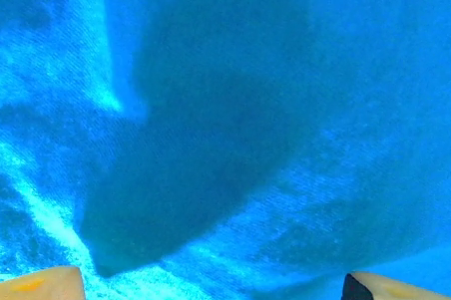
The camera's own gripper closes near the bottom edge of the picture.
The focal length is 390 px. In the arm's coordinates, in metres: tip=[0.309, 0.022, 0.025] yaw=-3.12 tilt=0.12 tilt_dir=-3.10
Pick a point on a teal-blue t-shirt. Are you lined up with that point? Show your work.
Teal-blue t-shirt: pixel (222, 108)
Where the gripper would land: (207, 265)
Error right in the picture ≈ 0.004 m
Error up in the picture ≈ 0.044 m
Picture right, in the arm's axes = (cos(yaw), sin(yaw)) = (cos(-3.12), sin(-3.12)) = (-1.000, -0.022)
Picture up, in the arm's axes = (-sin(yaw), cos(yaw)) = (0.022, -1.000)
Move = error right × picture right + error up × picture up = 0.004 × (-1.000, -0.022) + 0.044 × (0.022, -1.000) = (-0.003, -0.044) m
Goal = tip + move = (0.309, 0.022) + (-0.003, -0.044) = (0.306, -0.022) m
Length of the move = √((-0.003)² + (-0.044)²) = 0.044 m
Lined up (within 0.02 m)? 0.044 ≥ 0.02, so no
